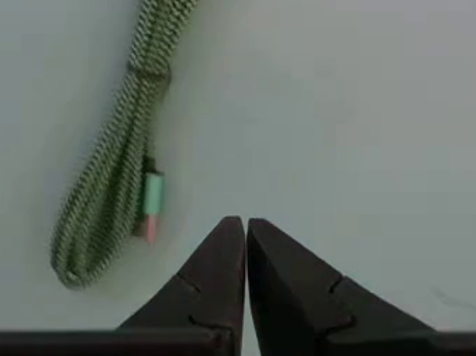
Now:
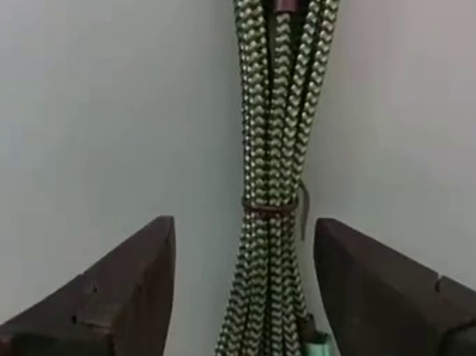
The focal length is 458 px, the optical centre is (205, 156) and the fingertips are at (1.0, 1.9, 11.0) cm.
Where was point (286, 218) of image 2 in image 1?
[153, 86]
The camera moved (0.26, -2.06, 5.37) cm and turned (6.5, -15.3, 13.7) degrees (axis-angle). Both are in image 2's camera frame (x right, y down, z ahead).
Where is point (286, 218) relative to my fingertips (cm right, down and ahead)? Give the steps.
Same point in image 1: (153, 86)
Lens distortion: small
Corrected for the turn = (153, 86) rotated by (-6.5, 15.3, -13.7) degrees = (266, 138)
Shift in y = 138 − 218 = -80 px
Pixels from centre = 138 − 156 = -18 px
Depth = (focal length × move down − pixels from centre × move ahead) ÷ shift = (458 × (-2.06) − (-18) × 5.37) ÷ (-80) = (-943.48 − (-96.66)) ÷ (-80) = -846.82 ÷ (-80) = 10.6 cm
Right of the camera = (x − centre x) × depth ÷ focal length = (286 − 205) × 10.6 ÷ 458 = 1.9 cm
Down from the camera = (y − centre y) × depth ÷ focal length = (218 − 156) × 10.6 ÷ 458 = 1.4 cm
Offset = (right, down, depth) − fingertips = (1.9, 1.4, 10.6) − (1.0, 1.9, 11.0) = (0.9, -0.5, -0.4) cm
Between the fingers? yes
